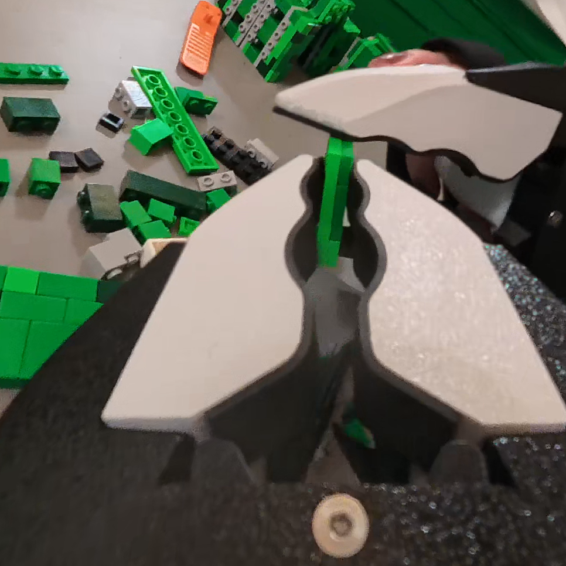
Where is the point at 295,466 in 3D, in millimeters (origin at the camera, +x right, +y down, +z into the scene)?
(6, 58, 170)

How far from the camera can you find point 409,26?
42.6 cm

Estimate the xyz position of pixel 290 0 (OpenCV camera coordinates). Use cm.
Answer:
(0.5, -17.6, 26.7)

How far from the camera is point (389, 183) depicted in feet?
0.36

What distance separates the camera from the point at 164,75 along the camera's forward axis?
0.23m

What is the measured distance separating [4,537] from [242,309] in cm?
3.9

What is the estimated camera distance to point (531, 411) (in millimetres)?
66

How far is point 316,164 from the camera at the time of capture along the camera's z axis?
118 mm

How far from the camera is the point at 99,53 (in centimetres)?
22.0

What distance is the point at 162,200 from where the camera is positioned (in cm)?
18.7

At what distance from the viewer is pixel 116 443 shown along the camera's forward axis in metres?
0.07

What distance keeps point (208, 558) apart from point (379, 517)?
0.02 meters

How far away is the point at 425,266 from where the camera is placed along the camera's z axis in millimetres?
88

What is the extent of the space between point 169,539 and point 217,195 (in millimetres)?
163

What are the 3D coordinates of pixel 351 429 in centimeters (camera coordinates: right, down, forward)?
(2.6, 5.0, 18.2)

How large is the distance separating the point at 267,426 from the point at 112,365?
2.5 cm
